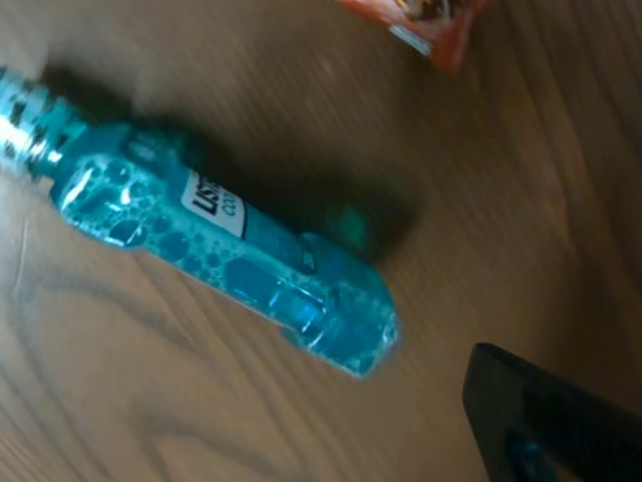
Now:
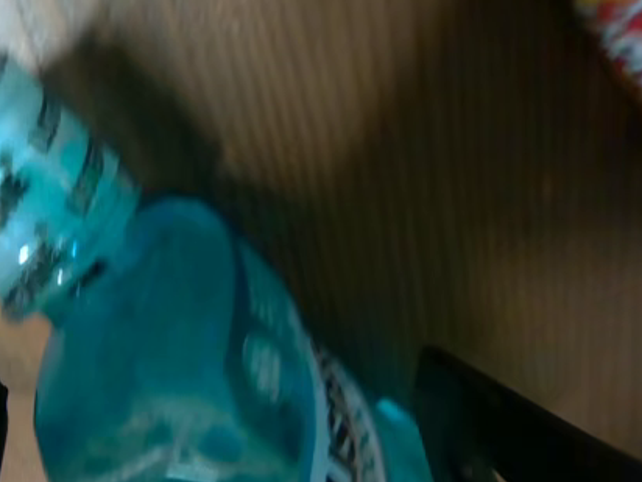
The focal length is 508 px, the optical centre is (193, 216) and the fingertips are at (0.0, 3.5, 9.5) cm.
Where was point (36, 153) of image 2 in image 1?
[24, 95]
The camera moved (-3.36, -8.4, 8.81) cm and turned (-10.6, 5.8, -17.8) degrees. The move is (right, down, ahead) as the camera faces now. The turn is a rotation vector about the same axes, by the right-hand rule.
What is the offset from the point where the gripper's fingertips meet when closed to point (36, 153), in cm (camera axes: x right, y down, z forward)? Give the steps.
In image 1: (24, 95)
Lens distortion: small
Without the rotation = (24, 95) rotated by (10.6, -5.8, 17.8) degrees = (17, -77)
Disparity in y = -77 − 153 = -230 px
Pixels from centre = -77 − 216 = -293 px
Depth = (focal length × move down − pixels from centre × move ahead) ÷ disparity = (508 × (-8.4) − (-293) × 8.81) ÷ (-230) = (-4267.2 − (-2581.33)) ÷ (-230) = -1685.87 ÷ (-230) = 7.3 cm
Right of the camera = (x − centre x) × depth ÷ focal length = (36 − 193) × 7.3 ÷ 508 = -2.3 cm
Down from the camera = (y − centre y) × depth ÷ focal length = (153 − 216) × 7.3 ÷ 508 = -0.9 cm
Offset = (right, down, depth) − fingertips = (-2.3, -0.9, 7.3) − (0.0, 3.5, 9.5) = (-2.3, -4.4, -2.2) cm
Between the fingers? no
